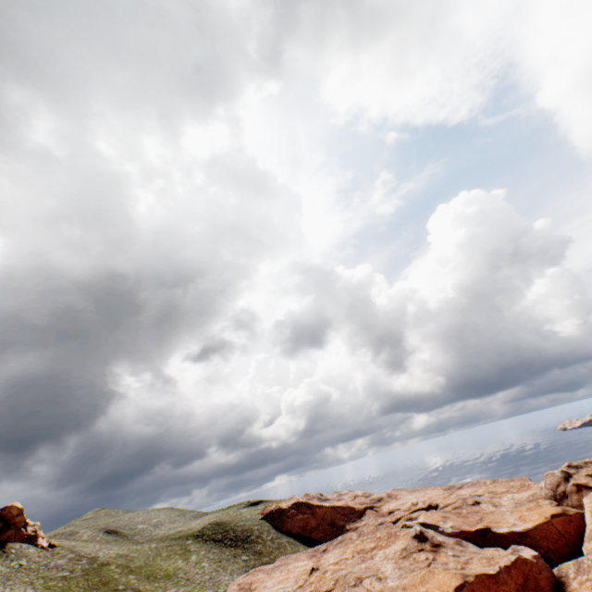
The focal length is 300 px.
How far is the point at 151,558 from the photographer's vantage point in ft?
191

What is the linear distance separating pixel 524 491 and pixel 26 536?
111m

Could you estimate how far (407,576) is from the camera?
3862cm

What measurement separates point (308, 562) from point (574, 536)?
144 ft

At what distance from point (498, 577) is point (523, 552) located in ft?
36.5

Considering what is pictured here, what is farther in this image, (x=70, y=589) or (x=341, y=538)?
(x=341, y=538)

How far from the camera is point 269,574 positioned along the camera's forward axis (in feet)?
164

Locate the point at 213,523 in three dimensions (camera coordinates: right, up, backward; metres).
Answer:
(-20.03, -54.95, -71.62)

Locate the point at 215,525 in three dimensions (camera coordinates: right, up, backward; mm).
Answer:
(-18905, -54311, -69938)

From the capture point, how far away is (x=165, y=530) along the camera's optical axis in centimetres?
7988

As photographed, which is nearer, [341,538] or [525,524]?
[525,524]

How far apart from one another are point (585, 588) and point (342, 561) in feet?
107

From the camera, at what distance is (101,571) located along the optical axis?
52.7 meters

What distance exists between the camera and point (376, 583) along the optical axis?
3862 centimetres

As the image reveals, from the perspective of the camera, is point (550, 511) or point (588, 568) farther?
point (550, 511)

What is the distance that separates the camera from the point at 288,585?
45250 millimetres

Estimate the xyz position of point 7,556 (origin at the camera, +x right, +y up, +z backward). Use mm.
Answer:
(-51014, -46101, -52406)

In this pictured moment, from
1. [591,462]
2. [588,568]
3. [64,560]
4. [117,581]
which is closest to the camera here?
[588,568]

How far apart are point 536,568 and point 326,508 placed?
147ft

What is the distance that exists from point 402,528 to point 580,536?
27428 mm

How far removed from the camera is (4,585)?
4659 centimetres

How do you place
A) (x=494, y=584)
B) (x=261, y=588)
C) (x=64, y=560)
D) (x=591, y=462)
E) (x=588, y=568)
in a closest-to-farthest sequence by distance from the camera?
(x=494, y=584) < (x=588, y=568) < (x=261, y=588) < (x=64, y=560) < (x=591, y=462)

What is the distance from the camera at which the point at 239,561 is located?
5653 cm
